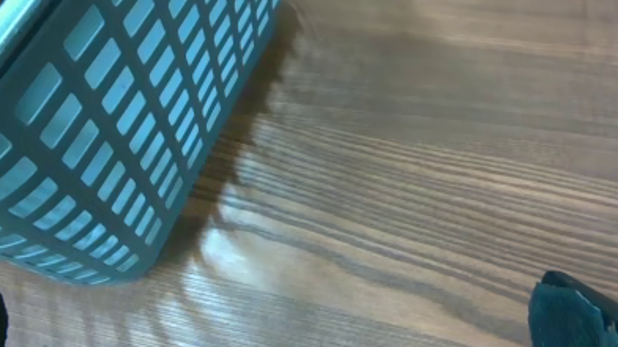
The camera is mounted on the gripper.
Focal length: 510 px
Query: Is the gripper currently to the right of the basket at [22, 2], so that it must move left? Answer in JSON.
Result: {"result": true}
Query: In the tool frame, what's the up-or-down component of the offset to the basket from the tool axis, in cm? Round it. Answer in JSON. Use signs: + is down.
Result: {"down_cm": -3}
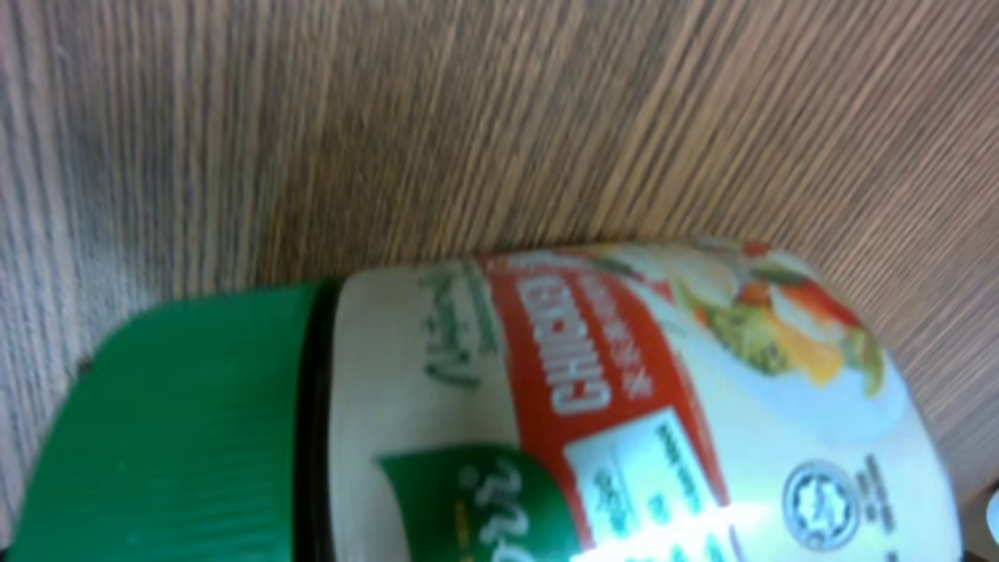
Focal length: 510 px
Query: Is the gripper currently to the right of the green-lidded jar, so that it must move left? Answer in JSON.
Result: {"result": false}
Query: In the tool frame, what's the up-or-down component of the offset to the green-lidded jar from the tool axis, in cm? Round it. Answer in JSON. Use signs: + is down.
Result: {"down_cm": -3}
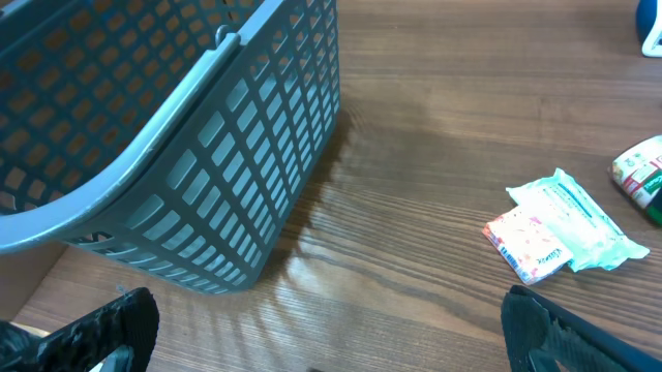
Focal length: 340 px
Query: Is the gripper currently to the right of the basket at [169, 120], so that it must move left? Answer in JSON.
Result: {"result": true}
